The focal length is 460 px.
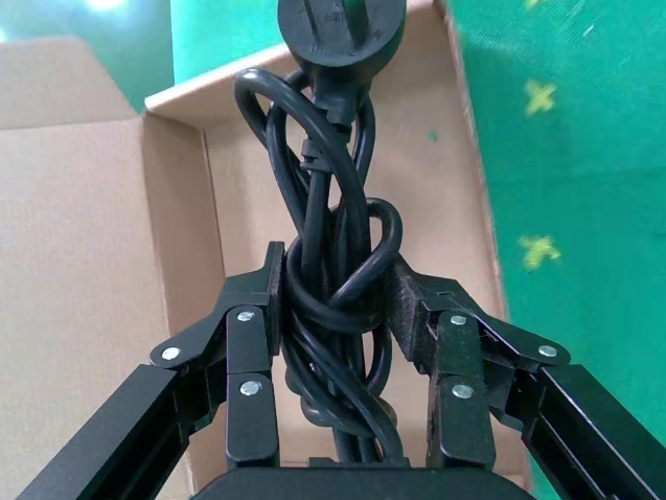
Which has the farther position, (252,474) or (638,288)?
(638,288)

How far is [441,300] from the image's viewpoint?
0.433 feet

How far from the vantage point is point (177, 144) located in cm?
26.6

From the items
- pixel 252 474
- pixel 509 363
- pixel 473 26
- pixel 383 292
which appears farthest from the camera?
pixel 473 26

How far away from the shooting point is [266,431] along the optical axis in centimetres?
8.3

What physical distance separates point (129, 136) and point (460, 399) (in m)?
0.22

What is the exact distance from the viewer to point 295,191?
153 millimetres

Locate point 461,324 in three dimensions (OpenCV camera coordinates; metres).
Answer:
(0.033, 0.019, 0.118)

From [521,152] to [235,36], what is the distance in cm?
18.4

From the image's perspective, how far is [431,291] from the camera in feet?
0.45

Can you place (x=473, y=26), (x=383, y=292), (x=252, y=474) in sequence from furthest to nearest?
(x=473, y=26) → (x=383, y=292) → (x=252, y=474)

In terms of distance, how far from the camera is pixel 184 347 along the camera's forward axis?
10.7 centimetres

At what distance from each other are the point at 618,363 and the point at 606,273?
0.04m

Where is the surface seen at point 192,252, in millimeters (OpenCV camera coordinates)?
(-82, 2, 263)

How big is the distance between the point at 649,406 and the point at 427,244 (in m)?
0.12

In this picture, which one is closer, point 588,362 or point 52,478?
point 52,478

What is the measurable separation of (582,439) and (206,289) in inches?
8.55

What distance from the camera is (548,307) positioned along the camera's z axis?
209mm

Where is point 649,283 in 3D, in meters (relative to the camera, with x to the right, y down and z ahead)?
(0.130, 0.014, 0.193)

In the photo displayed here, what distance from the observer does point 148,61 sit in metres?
0.31

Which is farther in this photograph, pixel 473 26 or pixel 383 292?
pixel 473 26

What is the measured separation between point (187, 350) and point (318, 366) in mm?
53

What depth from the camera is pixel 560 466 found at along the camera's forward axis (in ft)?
0.33
